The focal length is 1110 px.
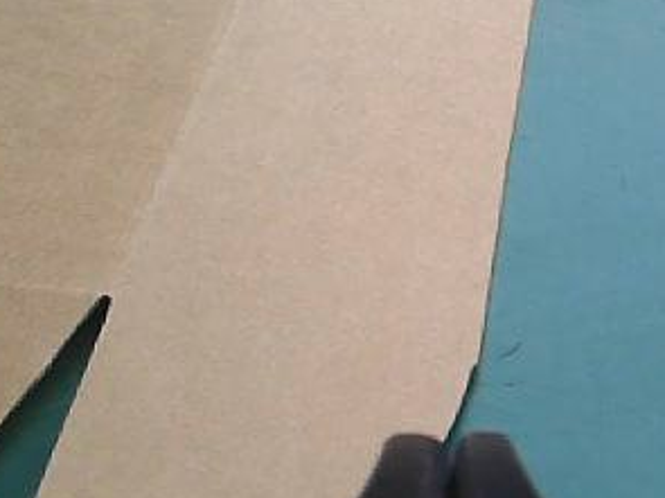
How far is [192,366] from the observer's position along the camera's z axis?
29.9cm

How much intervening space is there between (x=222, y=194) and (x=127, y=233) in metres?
0.030

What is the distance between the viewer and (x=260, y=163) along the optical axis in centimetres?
34.6

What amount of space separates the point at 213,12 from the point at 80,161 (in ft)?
0.259

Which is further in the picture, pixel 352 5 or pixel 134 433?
pixel 352 5

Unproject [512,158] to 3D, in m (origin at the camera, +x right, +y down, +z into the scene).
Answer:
(0.056, -0.028, 0.342)

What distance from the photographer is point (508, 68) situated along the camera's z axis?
0.368 metres

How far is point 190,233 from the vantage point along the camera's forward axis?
329mm

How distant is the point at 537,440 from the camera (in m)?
0.280

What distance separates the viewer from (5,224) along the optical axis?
1.096 ft

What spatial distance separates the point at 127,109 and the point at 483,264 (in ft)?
0.421

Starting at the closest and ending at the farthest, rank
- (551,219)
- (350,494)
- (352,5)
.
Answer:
(350,494), (551,219), (352,5)

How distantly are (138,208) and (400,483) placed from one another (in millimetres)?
242

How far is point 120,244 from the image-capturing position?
1.074ft

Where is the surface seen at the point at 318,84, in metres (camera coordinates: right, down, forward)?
(-0.004, -0.054, 0.367)

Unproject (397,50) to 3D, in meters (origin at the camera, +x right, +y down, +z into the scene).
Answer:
(0.022, -0.068, 0.376)

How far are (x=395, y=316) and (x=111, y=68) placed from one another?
138 mm

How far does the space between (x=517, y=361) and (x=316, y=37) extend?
0.478 ft

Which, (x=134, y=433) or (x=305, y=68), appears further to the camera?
(x=305, y=68)

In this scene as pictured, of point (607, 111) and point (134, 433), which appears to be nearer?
point (134, 433)

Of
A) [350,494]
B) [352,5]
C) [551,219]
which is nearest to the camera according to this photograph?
[350,494]

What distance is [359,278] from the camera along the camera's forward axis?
31.5 cm

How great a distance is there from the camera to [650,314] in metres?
0.303
